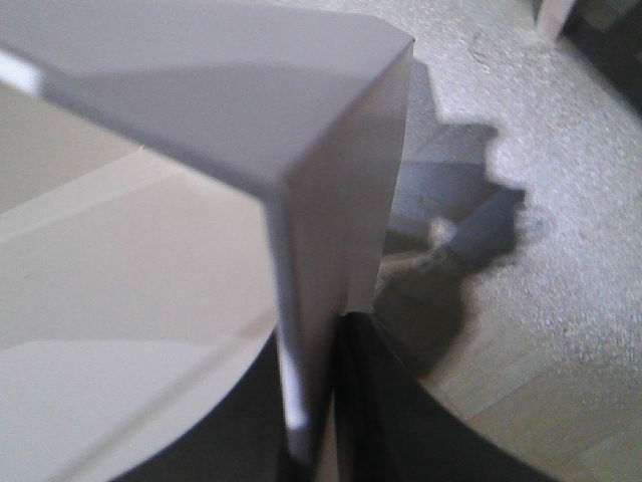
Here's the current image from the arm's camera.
1. how far away is the spot at (587, 213) from the bin wall @ (201, 152)
In inches, please.
~26.2 inches
2. Camera distance of the bin wall @ (201, 152)? In inches, please.
~3.2 inches
3. Does the spot at (230, 354) lie farther from the camera than the spot at (331, 150)? True or false?
true
4. If I'm looking through this camera, how far away is the spot at (587, 213)? In inches, please.
~25.3 inches
5. Depth to the spot at (621, 388), please. In inches, please.
~25.7 inches
6. Can you tell if the spot at (400, 328) is closer to the camera than the spot at (316, 245)? True or false?
false
